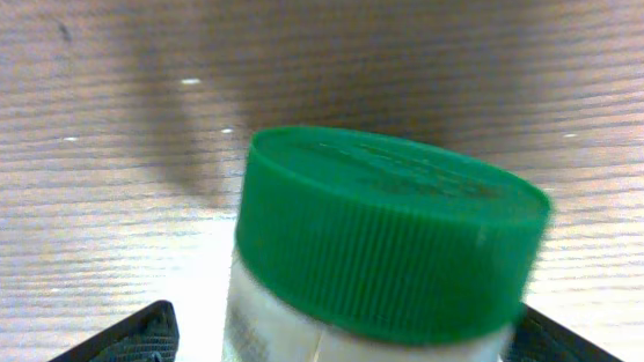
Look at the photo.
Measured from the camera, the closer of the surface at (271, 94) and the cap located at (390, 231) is the cap located at (390, 231).
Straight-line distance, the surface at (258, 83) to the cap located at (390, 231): seven centimetres.
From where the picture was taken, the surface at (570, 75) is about ten centimetres away.
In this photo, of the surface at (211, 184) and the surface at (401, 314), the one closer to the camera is the surface at (401, 314).
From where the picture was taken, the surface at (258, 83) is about eleven centimetres away.
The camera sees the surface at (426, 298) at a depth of seven centimetres.
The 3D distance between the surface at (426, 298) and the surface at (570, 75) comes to eight centimetres.
